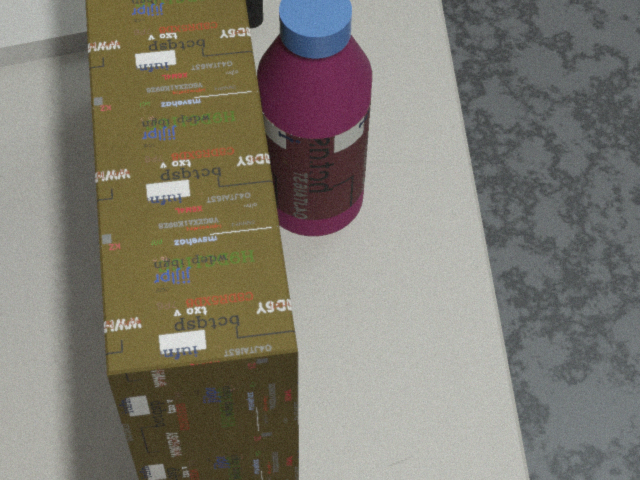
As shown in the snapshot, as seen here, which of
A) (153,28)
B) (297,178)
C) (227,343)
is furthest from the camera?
(297,178)

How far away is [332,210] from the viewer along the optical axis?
0.586 m

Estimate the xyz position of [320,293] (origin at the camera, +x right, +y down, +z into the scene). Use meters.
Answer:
(0.000, 0.025, 0.585)

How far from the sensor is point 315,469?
53.8cm

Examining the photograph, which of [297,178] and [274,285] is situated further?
[297,178]

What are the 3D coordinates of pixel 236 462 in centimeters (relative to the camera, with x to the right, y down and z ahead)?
(-2.9, 7.6, 42.0)

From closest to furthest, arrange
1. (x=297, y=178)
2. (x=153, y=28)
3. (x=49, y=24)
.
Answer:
(x=153, y=28)
(x=297, y=178)
(x=49, y=24)

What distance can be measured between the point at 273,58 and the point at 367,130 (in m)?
0.062

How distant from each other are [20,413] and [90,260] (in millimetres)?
84

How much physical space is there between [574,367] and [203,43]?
3.647 feet

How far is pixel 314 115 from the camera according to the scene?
0.522 meters

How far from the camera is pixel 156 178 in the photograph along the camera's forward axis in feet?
1.271

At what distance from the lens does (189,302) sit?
1.194ft

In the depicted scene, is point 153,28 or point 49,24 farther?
point 49,24

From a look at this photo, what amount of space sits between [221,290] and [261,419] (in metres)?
0.051

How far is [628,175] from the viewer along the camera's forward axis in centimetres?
160.2

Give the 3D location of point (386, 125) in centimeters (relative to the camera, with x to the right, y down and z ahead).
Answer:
(3.5, -6.0, 63.9)

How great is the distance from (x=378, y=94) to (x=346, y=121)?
12.3cm

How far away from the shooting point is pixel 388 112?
0.644 metres

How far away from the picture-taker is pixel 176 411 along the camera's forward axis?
14.91 inches

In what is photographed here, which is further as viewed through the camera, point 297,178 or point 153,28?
point 297,178

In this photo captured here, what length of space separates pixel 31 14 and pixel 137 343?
351 mm

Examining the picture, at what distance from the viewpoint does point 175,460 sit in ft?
1.349
